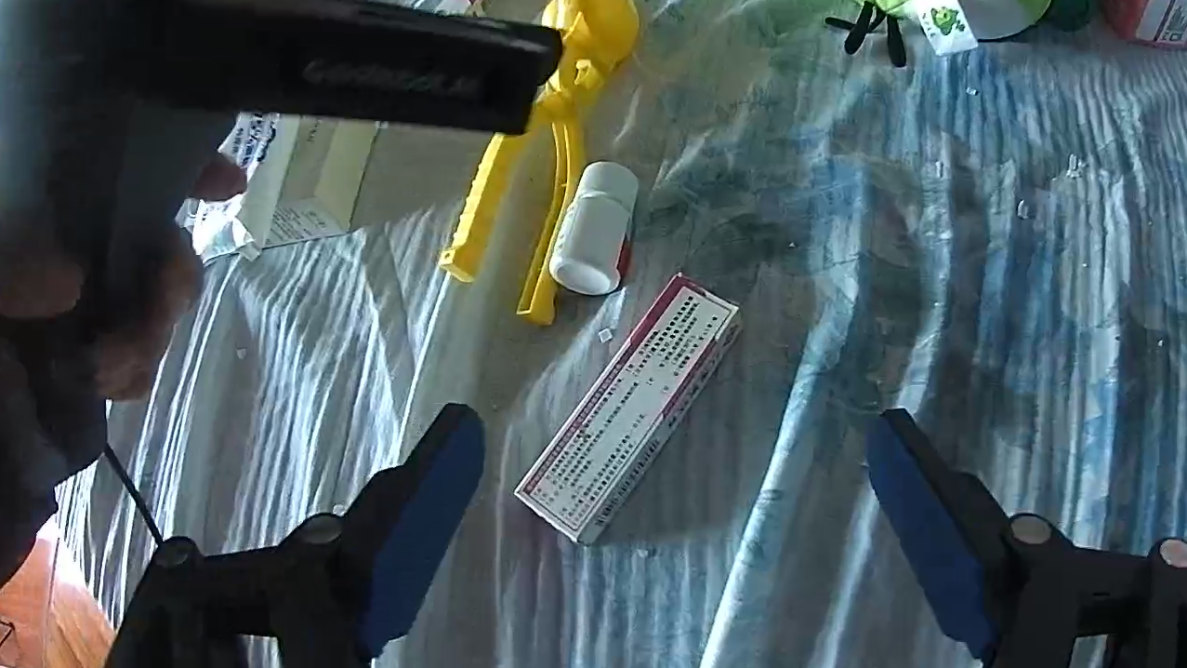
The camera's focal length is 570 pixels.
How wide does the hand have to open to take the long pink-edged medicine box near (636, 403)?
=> In reality, the long pink-edged medicine box near (636, 403) is 32 mm wide.
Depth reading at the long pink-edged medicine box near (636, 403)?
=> The distance between the camera and the long pink-edged medicine box near (636, 403) comes out to 189 mm.
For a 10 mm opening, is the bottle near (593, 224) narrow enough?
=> no
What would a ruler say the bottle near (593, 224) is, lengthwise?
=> The length of the bottle near (593, 224) is about 56 mm.
